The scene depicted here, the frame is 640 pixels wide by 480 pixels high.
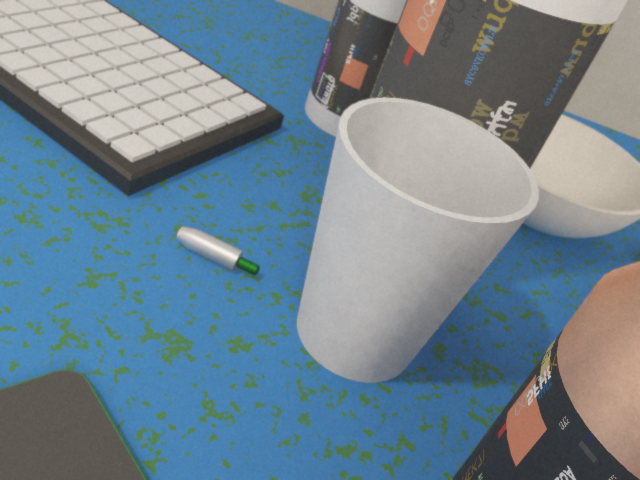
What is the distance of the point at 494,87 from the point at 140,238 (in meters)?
0.178

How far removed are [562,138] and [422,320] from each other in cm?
27.6

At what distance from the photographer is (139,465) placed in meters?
0.240

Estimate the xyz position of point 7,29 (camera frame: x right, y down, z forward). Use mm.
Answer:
(-187, -126, 417)

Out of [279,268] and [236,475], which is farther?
[279,268]

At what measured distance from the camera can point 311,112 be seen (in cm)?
47.5

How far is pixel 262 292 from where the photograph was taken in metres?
0.333

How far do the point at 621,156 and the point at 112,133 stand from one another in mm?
335

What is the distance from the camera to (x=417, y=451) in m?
0.288

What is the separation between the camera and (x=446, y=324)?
1.164ft

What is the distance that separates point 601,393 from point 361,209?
110mm

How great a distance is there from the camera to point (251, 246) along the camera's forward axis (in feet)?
1.171

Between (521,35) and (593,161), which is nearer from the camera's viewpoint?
(521,35)

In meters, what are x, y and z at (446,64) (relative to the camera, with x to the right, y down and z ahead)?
(0.053, -0.074, 0.294)

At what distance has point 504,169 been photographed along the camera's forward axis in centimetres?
28.9

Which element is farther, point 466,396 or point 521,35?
point 466,396

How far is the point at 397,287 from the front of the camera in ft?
0.863
